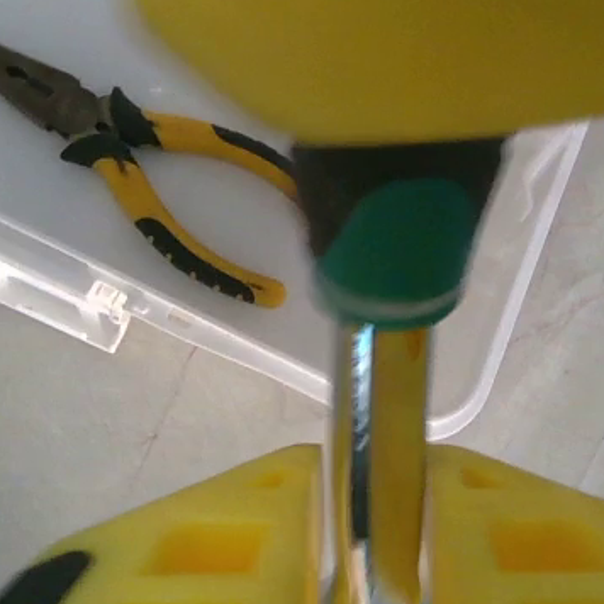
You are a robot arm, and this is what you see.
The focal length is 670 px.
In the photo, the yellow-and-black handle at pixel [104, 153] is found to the left of the gripper.
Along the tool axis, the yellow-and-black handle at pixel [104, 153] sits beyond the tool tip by 163mm.
